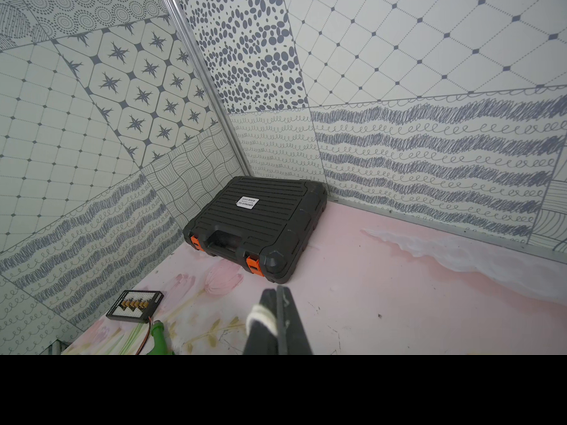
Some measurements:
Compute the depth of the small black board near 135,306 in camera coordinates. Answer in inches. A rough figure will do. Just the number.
21
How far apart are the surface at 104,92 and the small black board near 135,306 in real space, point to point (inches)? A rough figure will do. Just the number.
21
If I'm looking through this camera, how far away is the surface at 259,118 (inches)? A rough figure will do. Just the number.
28
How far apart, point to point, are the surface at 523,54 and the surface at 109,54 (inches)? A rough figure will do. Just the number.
33
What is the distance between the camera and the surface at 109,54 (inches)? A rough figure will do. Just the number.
22
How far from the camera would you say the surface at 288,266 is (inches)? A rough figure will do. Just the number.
18
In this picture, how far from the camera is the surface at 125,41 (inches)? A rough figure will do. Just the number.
23
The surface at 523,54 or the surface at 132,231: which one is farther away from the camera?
surface at 132,231
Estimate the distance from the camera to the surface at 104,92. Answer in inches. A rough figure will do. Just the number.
22
